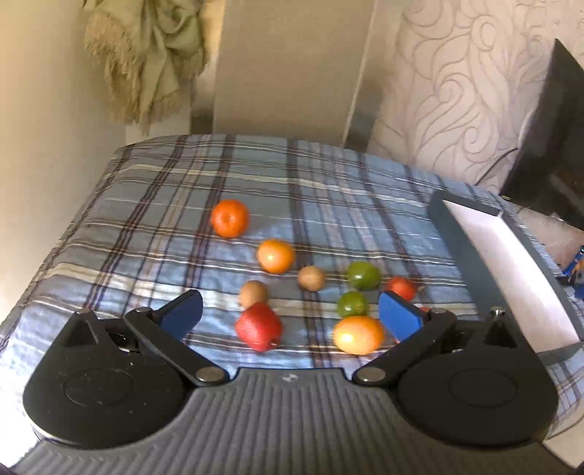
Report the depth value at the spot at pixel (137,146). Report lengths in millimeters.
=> Roughly 413 millimeters.
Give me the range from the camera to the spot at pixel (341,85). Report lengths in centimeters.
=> Roughly 48.9 centimeters.
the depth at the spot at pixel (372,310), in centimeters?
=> Roughly 23.3 centimeters.
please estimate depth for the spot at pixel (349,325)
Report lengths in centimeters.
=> Roughly 19.2 centimeters.
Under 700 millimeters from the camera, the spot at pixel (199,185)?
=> Yes.
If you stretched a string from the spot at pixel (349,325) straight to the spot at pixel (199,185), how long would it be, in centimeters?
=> Roughly 26.3 centimeters.
